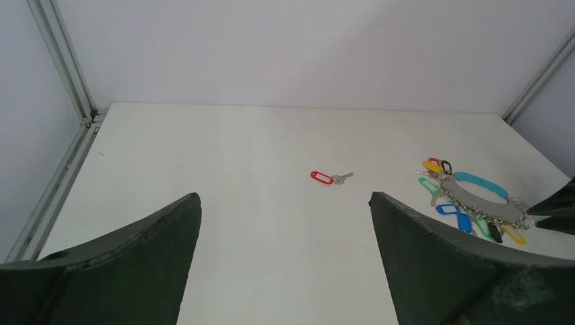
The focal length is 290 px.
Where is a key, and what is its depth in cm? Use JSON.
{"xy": [338, 179], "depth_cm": 60.0}
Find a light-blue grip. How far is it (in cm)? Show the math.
Location: (464, 176)
Opposite edges: (455, 173), (508, 194)
Size in pixels = √((508 − 455)² + (194 − 173)²) = 57 px
Actual size ≈ 12.0 cm
Depth = focal length × actual size / size in pixels = 290 × 12.0 / 57 = 61.1 cm
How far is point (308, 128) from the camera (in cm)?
70.9
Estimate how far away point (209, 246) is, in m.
0.453
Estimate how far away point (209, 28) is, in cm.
59.1
